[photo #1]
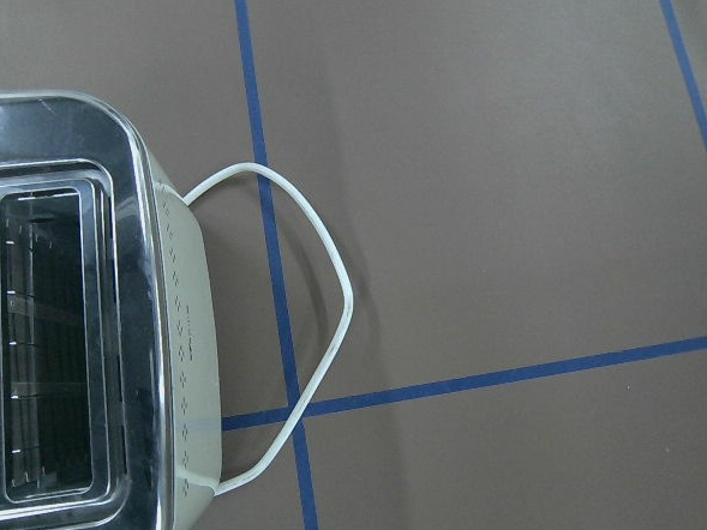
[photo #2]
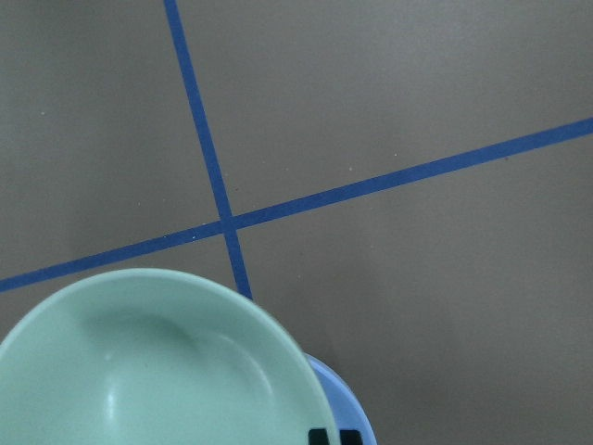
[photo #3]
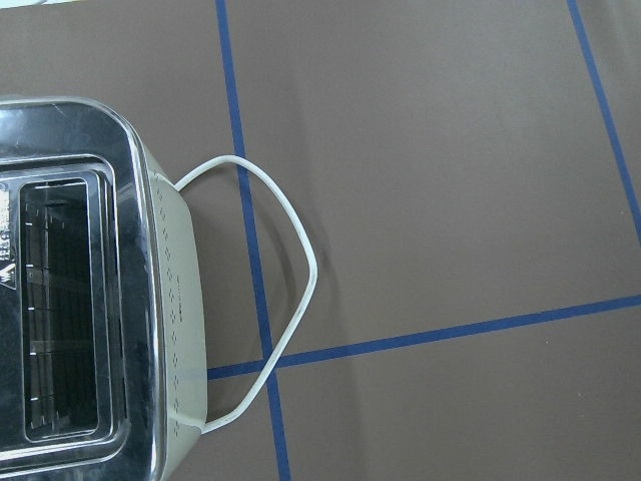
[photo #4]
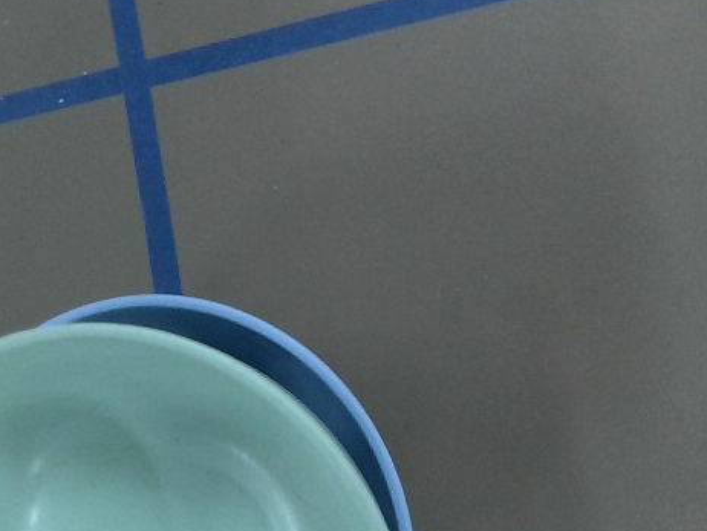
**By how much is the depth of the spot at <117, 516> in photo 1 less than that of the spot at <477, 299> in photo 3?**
0.218 m

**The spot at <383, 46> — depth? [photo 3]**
0.506 m

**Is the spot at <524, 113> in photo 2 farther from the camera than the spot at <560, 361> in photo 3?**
no

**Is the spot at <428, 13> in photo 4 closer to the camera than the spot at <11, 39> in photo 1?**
yes

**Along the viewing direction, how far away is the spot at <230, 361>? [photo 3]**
0.431 m

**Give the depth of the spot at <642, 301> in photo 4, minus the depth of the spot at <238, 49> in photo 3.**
-0.272 m

